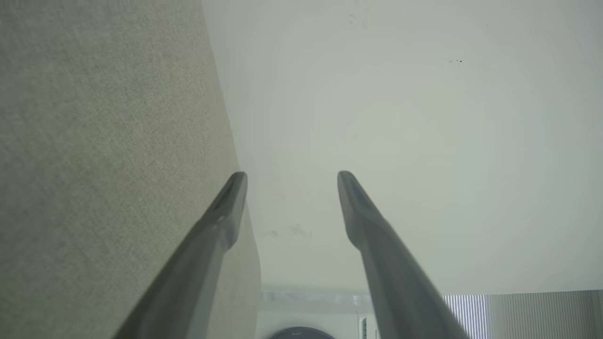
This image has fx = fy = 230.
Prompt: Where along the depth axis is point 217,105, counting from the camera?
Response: 349 mm.

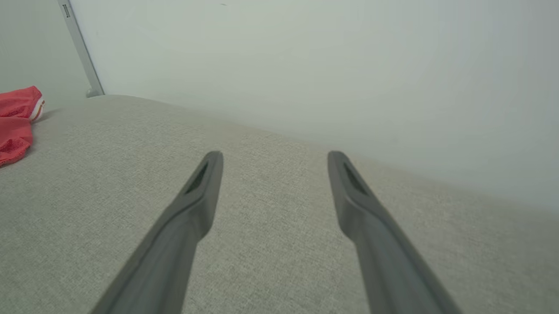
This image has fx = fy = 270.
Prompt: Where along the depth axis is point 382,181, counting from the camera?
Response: 308 mm.

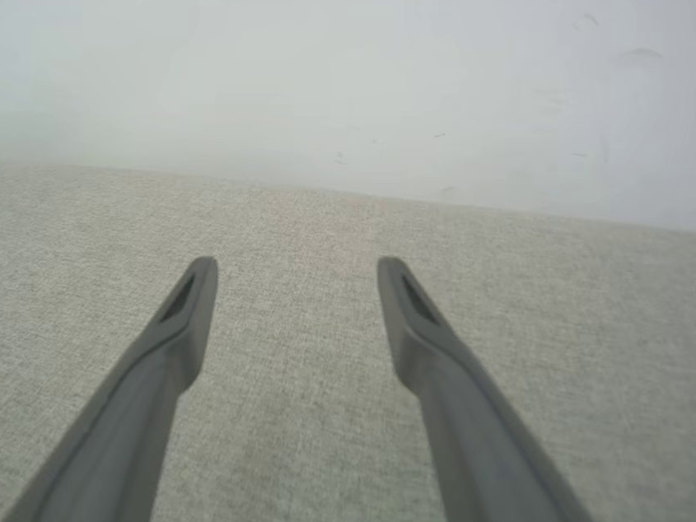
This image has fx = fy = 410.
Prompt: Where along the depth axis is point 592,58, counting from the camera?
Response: 385 mm.

